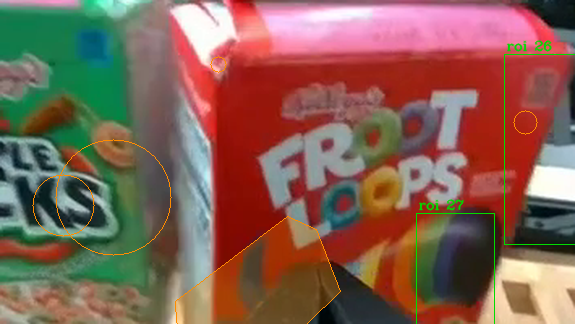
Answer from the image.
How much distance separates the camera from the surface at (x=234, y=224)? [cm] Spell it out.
Ten centimetres.
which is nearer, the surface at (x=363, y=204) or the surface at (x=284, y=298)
The surface at (x=284, y=298).
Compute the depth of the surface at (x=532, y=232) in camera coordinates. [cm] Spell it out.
Fifty-two centimetres.
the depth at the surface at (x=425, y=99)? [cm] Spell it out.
Ten centimetres.
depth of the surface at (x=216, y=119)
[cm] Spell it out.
Nine centimetres.
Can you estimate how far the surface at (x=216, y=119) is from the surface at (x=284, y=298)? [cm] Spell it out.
Three centimetres.
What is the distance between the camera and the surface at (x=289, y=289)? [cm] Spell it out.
Nine centimetres.
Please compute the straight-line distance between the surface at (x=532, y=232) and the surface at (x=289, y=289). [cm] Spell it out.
Forty-nine centimetres.
